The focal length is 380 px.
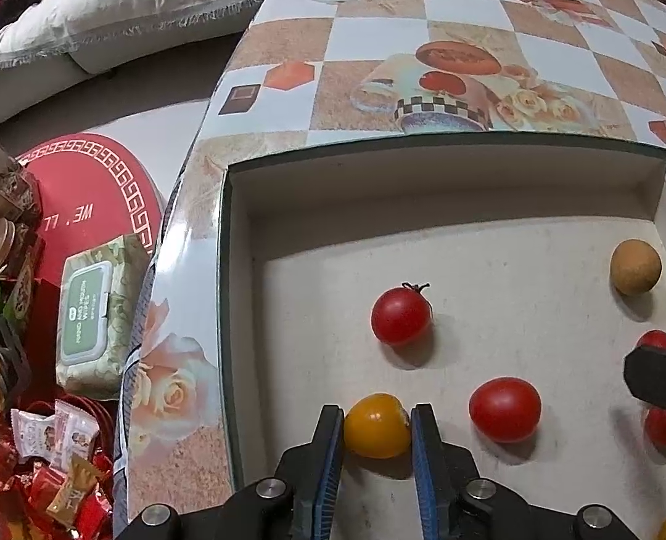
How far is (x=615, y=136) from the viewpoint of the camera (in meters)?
0.175

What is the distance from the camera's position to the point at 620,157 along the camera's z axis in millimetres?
137

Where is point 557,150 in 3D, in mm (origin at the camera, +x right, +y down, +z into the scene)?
(95, -55, 139)

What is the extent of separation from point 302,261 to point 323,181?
3.4 cm

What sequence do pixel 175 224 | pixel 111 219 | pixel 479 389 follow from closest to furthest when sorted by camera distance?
pixel 479 389
pixel 175 224
pixel 111 219

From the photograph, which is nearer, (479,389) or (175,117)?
(479,389)

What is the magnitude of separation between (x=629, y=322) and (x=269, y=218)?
16.6 centimetres

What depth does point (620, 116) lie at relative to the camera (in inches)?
7.15

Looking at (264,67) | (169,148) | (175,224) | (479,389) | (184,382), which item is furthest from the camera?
(169,148)

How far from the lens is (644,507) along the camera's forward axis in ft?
0.308

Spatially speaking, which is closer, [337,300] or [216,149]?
[337,300]

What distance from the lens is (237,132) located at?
193 millimetres

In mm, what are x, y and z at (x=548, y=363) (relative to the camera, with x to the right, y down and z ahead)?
(83, 35, 126)

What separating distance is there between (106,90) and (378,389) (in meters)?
1.528

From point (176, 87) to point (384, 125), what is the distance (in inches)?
45.69

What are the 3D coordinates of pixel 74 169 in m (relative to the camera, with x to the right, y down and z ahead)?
(-0.412, -0.172, 0.489)

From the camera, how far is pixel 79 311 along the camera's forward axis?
314 mm

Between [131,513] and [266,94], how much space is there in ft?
0.733

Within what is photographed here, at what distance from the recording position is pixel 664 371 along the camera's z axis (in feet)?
0.267

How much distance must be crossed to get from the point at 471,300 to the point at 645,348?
0.228 feet

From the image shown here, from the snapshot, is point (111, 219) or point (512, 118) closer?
point (512, 118)

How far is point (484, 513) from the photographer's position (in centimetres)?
6.2

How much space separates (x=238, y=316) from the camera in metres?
0.127
